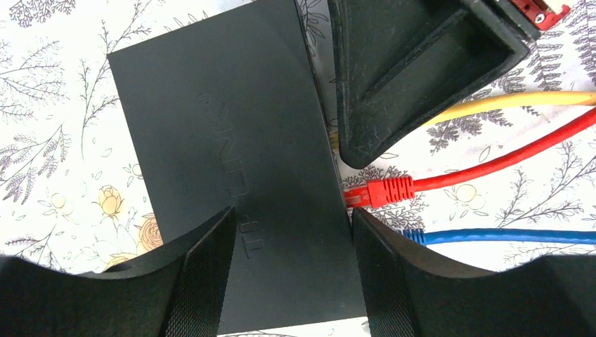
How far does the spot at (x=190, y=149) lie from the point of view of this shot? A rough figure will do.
Maybe 15 cm.
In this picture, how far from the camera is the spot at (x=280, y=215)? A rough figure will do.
It's 15 cm away.
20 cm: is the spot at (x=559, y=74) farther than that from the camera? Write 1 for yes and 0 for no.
0
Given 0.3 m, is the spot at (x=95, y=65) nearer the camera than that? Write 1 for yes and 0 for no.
1
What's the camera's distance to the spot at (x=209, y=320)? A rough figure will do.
It's about 10 cm away.
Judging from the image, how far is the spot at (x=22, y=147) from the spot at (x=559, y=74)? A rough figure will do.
Around 31 cm, point to point.
